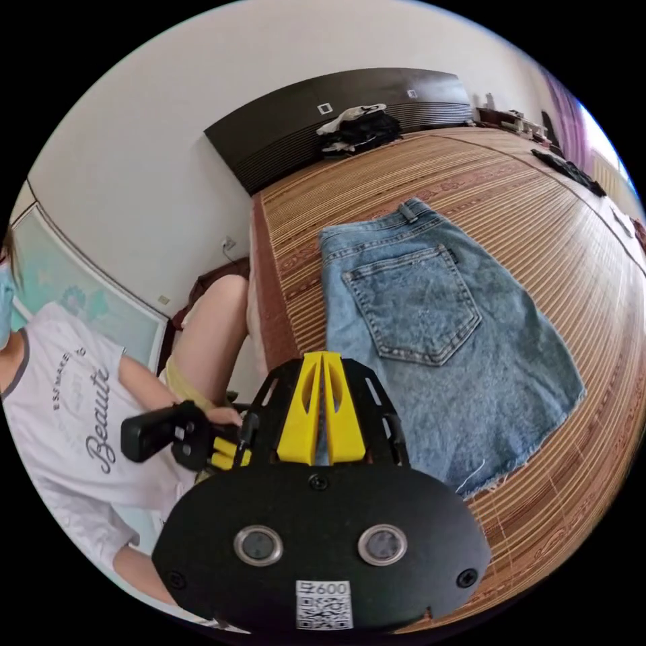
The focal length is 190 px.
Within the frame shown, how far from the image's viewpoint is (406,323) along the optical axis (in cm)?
29.5

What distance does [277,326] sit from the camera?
1.397 feet

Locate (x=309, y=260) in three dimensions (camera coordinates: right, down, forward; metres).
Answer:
(-0.038, -0.196, 0.484)

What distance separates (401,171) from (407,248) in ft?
1.742

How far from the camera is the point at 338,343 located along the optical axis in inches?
12.19

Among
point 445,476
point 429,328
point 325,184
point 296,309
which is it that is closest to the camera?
point 445,476

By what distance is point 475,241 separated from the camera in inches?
11.11

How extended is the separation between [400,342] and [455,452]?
0.610 feet

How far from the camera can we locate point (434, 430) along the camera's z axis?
0.215 m

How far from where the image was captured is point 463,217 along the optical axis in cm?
35.0

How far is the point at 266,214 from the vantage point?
0.769m

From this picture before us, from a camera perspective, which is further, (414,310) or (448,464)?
(414,310)

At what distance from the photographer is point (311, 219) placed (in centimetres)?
58.8

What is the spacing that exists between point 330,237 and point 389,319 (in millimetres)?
260

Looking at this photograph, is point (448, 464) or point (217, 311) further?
point (217, 311)

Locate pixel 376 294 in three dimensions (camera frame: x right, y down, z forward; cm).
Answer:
(9.7, -7.2, 33.3)

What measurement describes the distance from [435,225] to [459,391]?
1.139 ft

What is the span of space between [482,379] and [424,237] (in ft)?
1.002

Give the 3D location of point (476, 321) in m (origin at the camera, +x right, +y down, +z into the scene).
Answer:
(0.248, -0.019, 0.245)

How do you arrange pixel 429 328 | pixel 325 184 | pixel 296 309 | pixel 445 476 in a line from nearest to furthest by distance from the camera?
pixel 445 476 → pixel 429 328 → pixel 296 309 → pixel 325 184

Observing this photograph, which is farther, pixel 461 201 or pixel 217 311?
pixel 217 311

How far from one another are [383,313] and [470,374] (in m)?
0.174

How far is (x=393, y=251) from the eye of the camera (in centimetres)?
35.9
